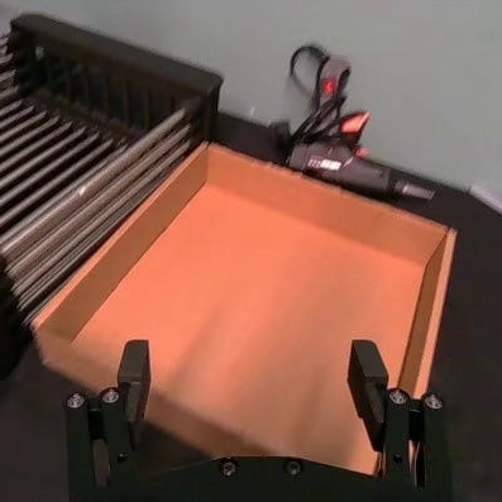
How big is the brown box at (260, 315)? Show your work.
Physical size: about 20.3 cm
Endpoints: (92, 256), (427, 375)
Size in the image = sqrt((427 - 92)^2 + (375 - 256)^2) = 356 px
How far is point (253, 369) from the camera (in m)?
0.299
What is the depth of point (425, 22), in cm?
38.2
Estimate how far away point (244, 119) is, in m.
0.516
